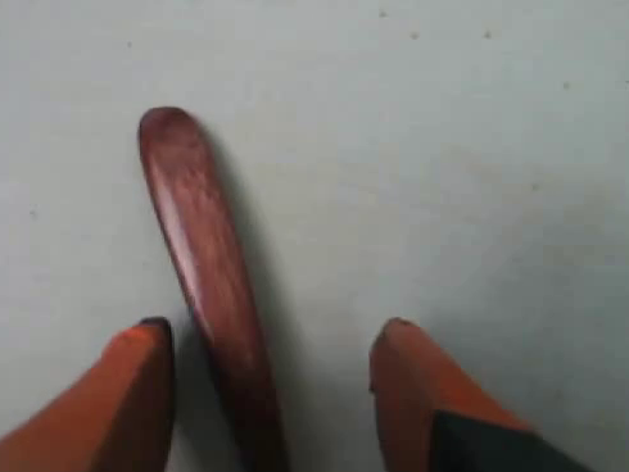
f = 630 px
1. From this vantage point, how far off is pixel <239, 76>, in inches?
5.3
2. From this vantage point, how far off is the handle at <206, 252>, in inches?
4.7
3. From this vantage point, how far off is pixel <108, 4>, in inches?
5.1
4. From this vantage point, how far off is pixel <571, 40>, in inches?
6.1
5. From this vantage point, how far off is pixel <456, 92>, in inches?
5.8
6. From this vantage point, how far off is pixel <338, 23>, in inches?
5.5
